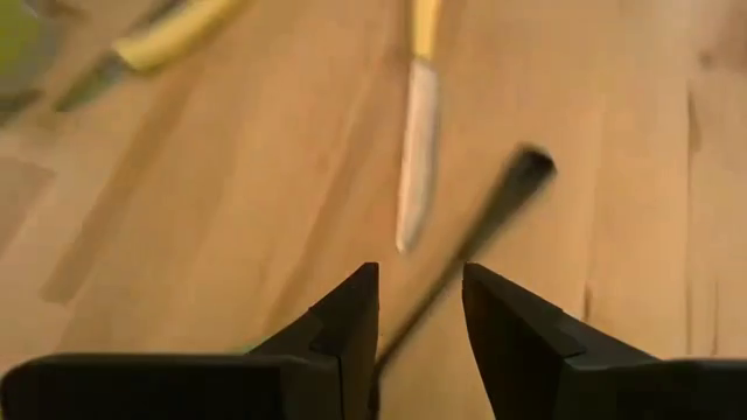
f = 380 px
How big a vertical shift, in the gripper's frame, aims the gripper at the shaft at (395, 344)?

6.0 cm down.

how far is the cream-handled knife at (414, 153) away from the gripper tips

11.4 cm.

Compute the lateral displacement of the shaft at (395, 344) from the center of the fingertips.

0.2 cm to the left.

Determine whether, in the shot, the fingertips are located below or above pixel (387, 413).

Above.

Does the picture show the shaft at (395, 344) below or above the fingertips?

Below.

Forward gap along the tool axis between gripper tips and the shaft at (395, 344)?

4.5 cm.

